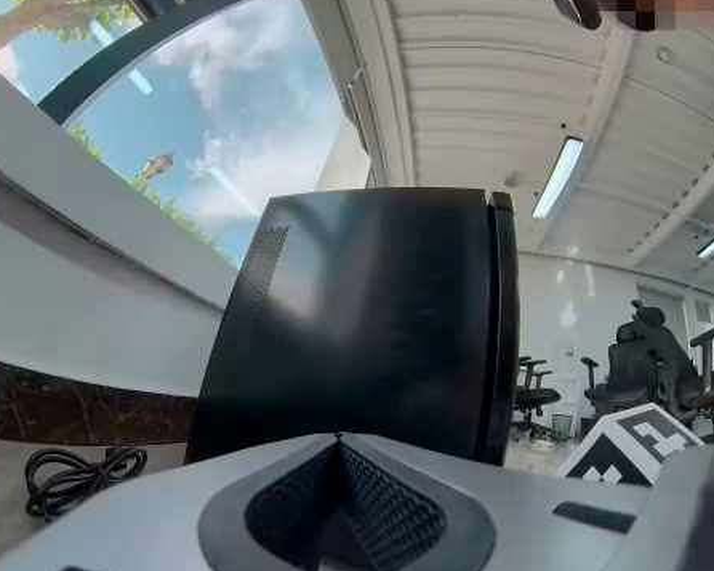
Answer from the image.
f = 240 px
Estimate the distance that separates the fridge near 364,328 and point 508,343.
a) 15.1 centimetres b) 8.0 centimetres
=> a) 15.1 centimetres
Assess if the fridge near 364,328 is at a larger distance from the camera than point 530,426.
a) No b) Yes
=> a) No
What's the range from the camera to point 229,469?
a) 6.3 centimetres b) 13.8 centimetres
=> a) 6.3 centimetres
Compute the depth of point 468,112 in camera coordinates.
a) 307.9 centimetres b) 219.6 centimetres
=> b) 219.6 centimetres
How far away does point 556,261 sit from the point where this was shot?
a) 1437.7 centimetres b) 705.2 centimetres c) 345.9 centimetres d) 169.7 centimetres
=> c) 345.9 centimetres
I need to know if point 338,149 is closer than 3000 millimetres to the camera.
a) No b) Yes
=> b) Yes
